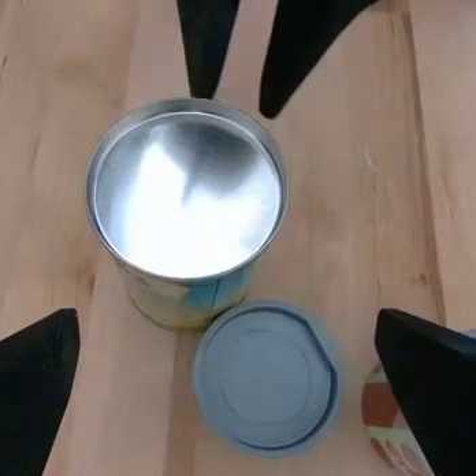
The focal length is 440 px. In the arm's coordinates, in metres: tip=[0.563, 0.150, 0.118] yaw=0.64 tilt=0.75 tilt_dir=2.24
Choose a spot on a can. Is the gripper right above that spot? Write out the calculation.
Can: pixel (188, 175)
Going straight down, the gripper lands at: (221, 372)
Gap right in the image ≈ -0.013 m
Gap up in the image ≈ 0.055 m
Image right, in the arm's axes = (cos(yaw), sin(yaw)) = (cos(0.64), sin(0.64)) = (0.802, 0.597)
Image up, in the arm's axes = (-sin(yaw), cos(yaw)) = (-0.597, 0.802)
Move = gap right × image right + gap up × image up = -0.013 × (0.802, 0.597) + 0.055 × (-0.597, 0.802) = (-0.043, 0.036) m
New position = tip + move = (0.563, 0.150) + (-0.043, 0.036) = (0.520, 0.186) m
Length of the move = √((-0.043)² + 0.036²) = 0.056 m
Lined up (within 0.02 m)? 0.056 ≥ 0.02, so no
